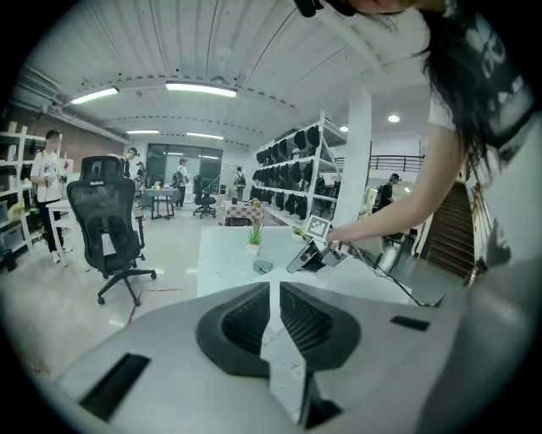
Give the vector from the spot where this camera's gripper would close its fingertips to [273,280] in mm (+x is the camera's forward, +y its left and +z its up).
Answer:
(238, 4, -128)

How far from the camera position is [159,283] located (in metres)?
1.001

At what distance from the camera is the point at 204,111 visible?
258.2 cm

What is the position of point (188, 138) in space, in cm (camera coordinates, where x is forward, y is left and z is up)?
(389.9, 317.1, 302.1)

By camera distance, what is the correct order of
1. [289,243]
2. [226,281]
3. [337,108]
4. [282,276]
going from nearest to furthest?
[226,281] → [282,276] → [289,243] → [337,108]

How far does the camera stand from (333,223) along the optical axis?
5.199 ft

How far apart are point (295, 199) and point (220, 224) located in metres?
2.075

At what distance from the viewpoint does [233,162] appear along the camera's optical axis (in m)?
4.578

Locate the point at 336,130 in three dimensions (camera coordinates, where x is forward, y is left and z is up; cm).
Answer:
(131.7, -81.2, 108.8)

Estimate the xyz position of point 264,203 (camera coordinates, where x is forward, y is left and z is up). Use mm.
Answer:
(2574, 144, 300)

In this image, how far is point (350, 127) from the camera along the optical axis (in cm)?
130.4

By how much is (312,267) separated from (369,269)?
0.984ft

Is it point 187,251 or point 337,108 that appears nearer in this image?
point 187,251

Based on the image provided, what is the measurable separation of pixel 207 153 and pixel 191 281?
466.2cm

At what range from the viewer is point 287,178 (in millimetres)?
1792

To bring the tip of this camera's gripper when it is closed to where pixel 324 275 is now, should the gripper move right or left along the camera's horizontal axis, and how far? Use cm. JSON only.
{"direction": "right", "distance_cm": 17.5}

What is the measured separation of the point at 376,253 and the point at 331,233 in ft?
3.840

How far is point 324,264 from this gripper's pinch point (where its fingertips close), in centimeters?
33.1

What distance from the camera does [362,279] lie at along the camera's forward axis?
385mm

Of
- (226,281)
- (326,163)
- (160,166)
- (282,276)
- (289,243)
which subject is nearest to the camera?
(226,281)

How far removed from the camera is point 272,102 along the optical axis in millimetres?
2082

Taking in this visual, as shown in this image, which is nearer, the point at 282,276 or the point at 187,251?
the point at 282,276

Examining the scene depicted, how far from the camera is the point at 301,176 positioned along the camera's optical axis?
5.210ft

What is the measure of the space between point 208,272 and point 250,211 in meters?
1.847

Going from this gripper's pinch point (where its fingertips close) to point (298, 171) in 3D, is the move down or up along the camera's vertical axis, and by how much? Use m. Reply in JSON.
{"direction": "up", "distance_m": 0.644}

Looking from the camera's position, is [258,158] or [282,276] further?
[258,158]

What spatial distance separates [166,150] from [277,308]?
6.053 metres
